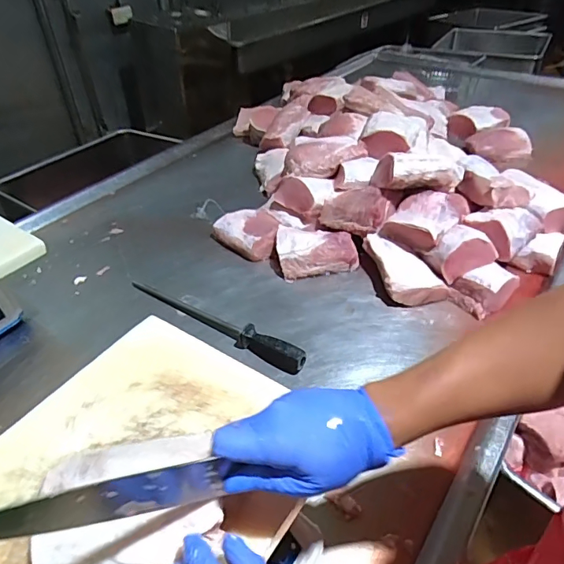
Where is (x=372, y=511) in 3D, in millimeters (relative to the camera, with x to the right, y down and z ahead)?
(115, 292, 588)

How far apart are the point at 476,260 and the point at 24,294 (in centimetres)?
91.6

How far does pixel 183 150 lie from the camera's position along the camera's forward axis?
1506 millimetres

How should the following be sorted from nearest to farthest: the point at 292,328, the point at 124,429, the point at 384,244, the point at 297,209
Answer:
the point at 124,429 → the point at 292,328 → the point at 384,244 → the point at 297,209

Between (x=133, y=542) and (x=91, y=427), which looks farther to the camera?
(x=91, y=427)

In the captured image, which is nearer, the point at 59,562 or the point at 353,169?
the point at 59,562

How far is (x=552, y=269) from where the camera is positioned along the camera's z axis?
3.057ft

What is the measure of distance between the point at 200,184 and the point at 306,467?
1.136 metres

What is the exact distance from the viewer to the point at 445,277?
87.2 centimetres

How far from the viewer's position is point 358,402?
372 mm

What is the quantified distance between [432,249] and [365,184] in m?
0.232

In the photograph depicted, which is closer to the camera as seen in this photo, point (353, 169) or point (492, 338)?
point (492, 338)

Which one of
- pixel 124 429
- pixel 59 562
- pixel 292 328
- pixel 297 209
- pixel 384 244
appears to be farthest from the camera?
pixel 297 209

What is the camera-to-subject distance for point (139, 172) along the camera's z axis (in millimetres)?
1391

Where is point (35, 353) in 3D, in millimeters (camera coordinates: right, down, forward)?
(-450, 130, 844)

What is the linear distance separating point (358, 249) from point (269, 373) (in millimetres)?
359

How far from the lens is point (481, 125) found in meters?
1.457

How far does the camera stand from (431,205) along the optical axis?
0.908m

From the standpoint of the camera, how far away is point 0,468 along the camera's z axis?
468 mm

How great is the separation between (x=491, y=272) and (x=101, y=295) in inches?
30.23

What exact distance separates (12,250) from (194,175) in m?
0.718

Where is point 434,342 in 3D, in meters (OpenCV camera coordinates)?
(0.275, 0.109, 0.835)

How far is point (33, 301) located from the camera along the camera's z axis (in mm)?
953
